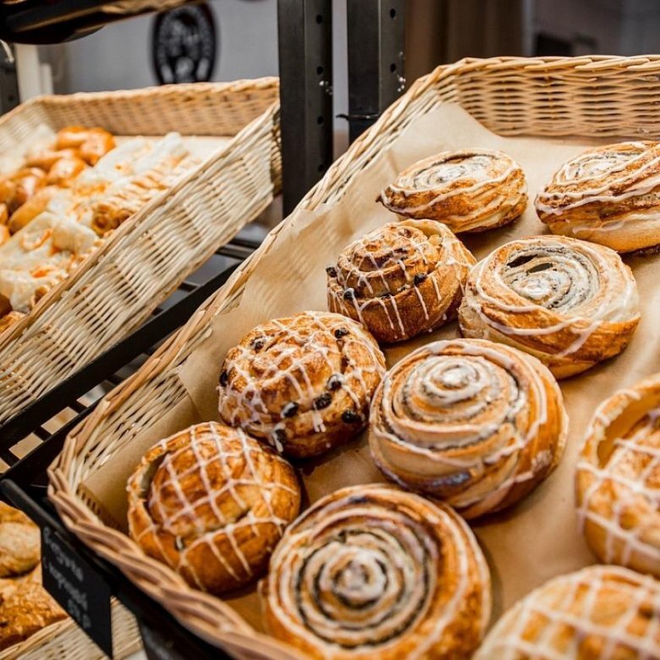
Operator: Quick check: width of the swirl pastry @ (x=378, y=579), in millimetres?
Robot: 104 mm.
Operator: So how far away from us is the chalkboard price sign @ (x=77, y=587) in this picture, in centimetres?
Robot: 53.8 cm.
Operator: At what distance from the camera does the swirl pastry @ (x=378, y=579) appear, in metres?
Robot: 0.474 m.
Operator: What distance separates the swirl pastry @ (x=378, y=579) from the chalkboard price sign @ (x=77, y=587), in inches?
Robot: 6.6 in.
